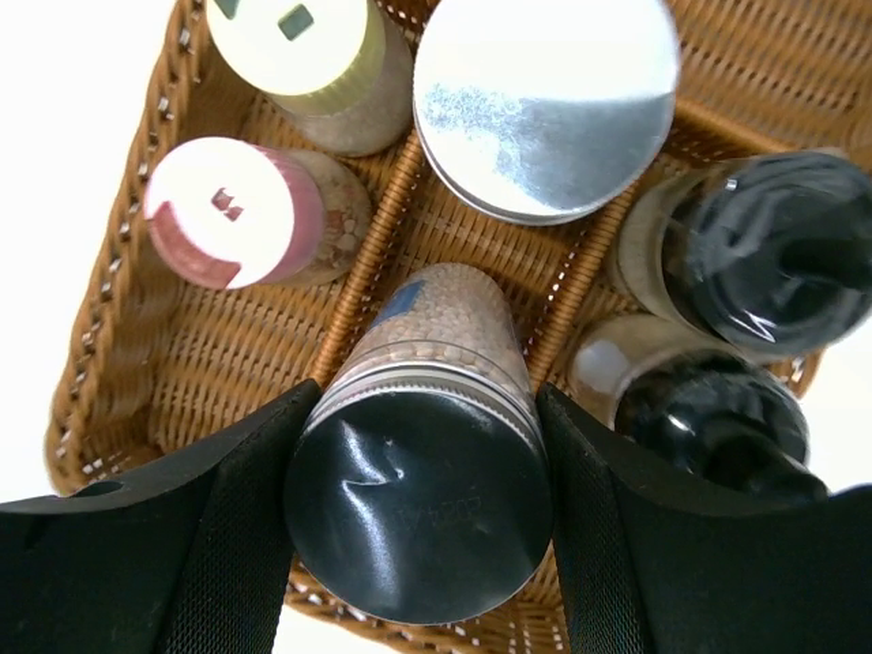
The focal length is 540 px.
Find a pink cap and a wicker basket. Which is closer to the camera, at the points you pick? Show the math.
Pink cap: at (235, 210), depth ≈ 16.3 cm
Wicker basket: at (173, 360), depth ≈ 28.4 cm
Depths: 16.3 < 28.4
Answer: pink cap
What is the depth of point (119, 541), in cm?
6.0
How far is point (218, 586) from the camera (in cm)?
8.5
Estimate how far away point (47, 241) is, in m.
0.283
